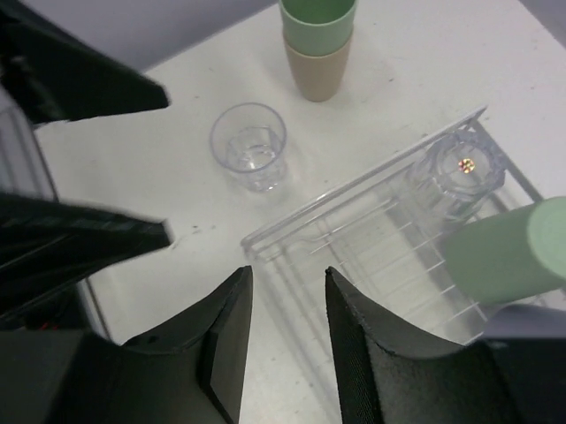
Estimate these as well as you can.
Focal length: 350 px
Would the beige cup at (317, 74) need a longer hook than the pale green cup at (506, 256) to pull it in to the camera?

Yes

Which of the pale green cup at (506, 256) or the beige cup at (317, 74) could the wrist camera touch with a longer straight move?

The beige cup

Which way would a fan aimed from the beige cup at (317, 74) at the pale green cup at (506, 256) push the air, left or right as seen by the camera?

Right

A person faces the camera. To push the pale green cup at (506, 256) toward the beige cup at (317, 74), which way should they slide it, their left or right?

Right

